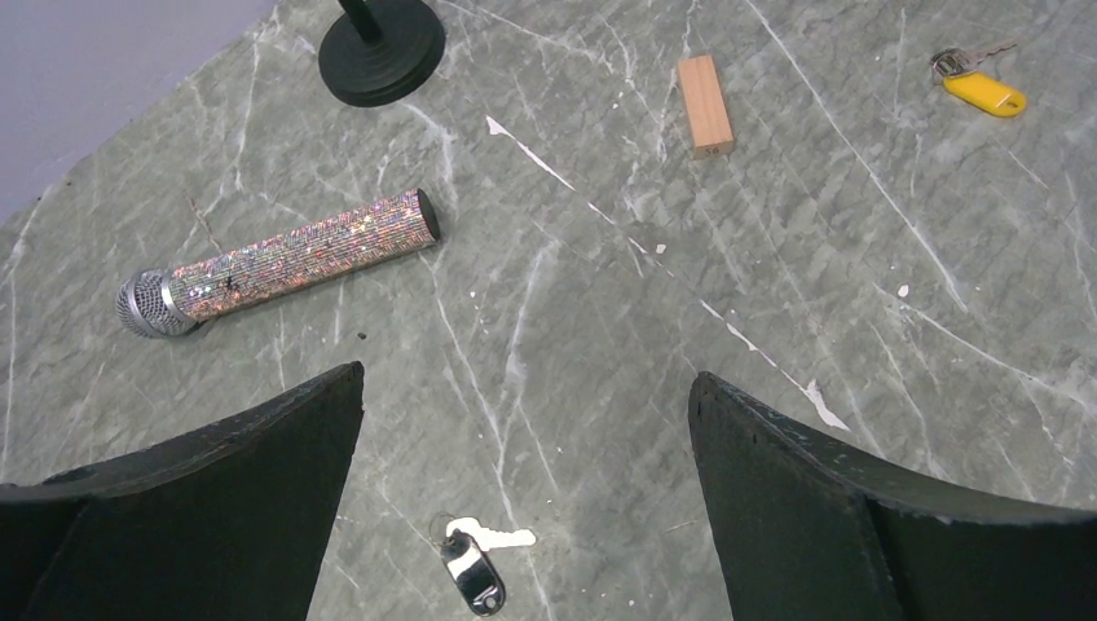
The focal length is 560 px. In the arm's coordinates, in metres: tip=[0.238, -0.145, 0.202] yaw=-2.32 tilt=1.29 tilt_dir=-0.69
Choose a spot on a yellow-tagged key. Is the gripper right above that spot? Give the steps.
Yellow-tagged key: at (995, 97)
Going straight down, the gripper lands at: (602, 470)
Gap right in the image ≈ 0.254 m
Gap up in the image ≈ 0.221 m
Image right, in the arm's axes = (cos(yaw), sin(yaw)) = (cos(-2.32), sin(-2.32)) = (-0.681, -0.732)
Image up, in the arm's axes = (-sin(yaw), cos(yaw)) = (0.732, -0.681)
Move = gap right · image right + gap up · image up = 0.254 · (-0.681, -0.732) + 0.221 · (0.732, -0.681) = (-0.011, -0.336) m
Goal = tip + move = (0.238, -0.145) + (-0.011, -0.336) = (0.227, -0.481) m
Distance to move = √((-0.011)² + (-0.336)²) = 0.336 m
Lined up (within 0.02 m)? 0.336 ≥ 0.02, so no
